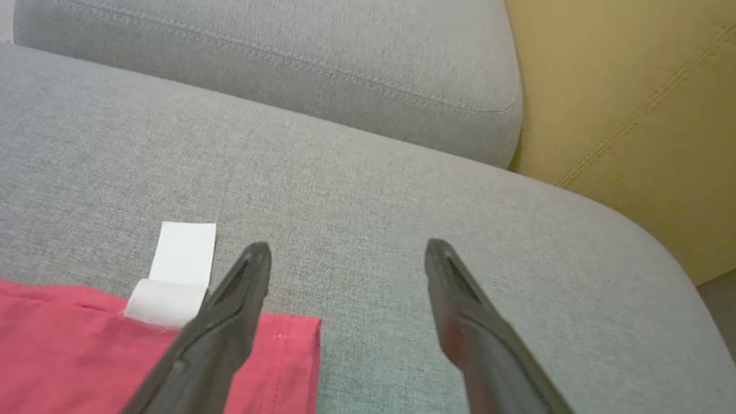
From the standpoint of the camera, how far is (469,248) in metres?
0.232

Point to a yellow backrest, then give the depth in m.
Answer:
(681, 68), 0.314 m

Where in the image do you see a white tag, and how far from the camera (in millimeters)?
[177, 272], 163 millimeters

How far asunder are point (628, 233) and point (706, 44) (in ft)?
0.498

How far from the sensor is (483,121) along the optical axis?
406mm

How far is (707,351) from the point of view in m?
0.256

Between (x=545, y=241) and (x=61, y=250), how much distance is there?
0.273 m

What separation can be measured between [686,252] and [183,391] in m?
0.557

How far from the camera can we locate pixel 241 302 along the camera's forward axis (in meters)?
0.084

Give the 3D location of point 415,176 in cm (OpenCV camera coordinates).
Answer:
(3.2, -2.1, 26.6)

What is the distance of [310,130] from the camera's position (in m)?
0.270

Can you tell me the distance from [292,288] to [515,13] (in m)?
0.570

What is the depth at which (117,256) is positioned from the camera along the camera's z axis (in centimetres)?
16.0

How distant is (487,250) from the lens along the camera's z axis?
0.236 metres

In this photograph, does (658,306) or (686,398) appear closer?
(686,398)

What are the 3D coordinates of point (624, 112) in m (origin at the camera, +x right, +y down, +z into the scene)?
(0.231, -0.085, 0.358)

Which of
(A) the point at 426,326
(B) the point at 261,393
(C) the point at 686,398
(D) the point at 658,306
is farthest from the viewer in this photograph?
(D) the point at 658,306

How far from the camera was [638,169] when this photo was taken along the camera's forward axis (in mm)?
374

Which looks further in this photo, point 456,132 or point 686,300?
point 456,132
